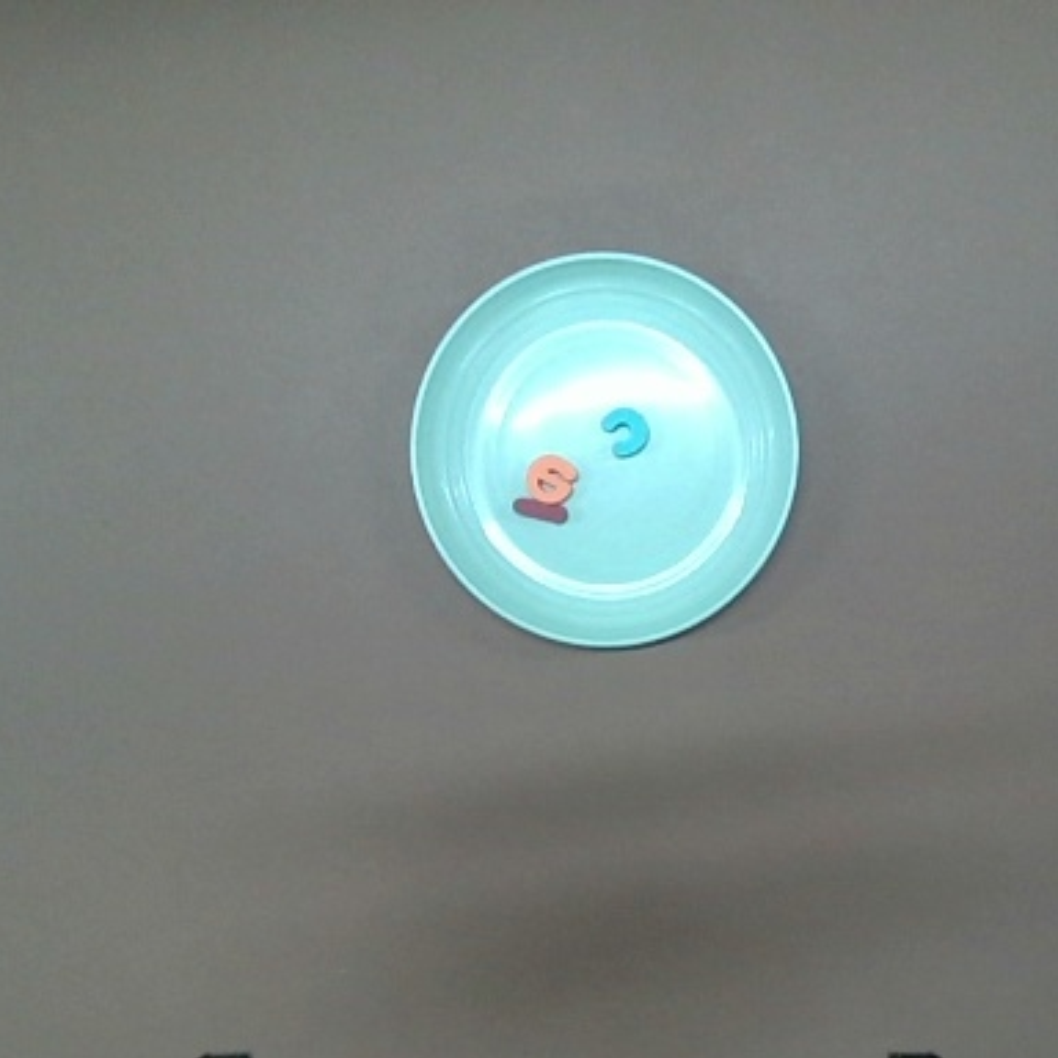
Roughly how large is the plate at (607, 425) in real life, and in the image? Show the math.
Actual size ≈ 19.7 cm
Edges: (604, 254), (604, 646)
Size in pixels = 646 − 254 = 392 px
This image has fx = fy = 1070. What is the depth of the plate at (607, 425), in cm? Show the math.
Distance = focal length × actual size ÷ size in pixels = 1070 × 19.7 ÷ 392 = 53.8 cm
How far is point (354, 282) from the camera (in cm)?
55.6
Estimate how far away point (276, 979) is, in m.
0.611
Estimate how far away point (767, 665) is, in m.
0.584
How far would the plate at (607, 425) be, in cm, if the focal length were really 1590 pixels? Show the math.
Distance = focal length × actual size ÷ size in pixels = 1590 × 19.7 ÷ 392 = 79.9 cm
